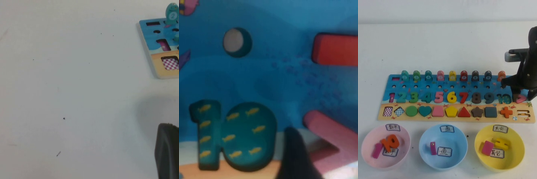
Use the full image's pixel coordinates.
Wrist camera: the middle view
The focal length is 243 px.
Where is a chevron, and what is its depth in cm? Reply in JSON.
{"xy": [339, 139], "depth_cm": 11.6}
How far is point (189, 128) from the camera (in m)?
0.121
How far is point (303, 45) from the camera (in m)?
0.108
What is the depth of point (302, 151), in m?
0.091
